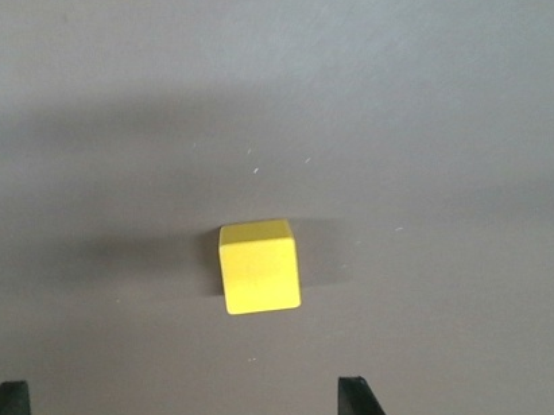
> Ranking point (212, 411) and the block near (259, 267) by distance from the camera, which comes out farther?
Point (212, 411).
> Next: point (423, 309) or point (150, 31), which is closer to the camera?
Point (150, 31).
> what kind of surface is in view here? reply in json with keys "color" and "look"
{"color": "grey", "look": "plain and flat with a few tiny light specks"}
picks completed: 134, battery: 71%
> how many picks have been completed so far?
134 picks have been completed so far.
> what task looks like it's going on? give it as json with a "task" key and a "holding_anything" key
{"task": "probably reaching to pick up the yellow cube", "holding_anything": false}
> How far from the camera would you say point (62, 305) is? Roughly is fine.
40 cm.
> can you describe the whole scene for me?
a single yellow cube sits on a plain grey surface, with soft shadows on either side of it. two dark gripper fingertips poke in at the bottom edge, and a few tiny light specks are scattered around.
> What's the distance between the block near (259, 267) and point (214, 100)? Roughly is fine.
12 cm.
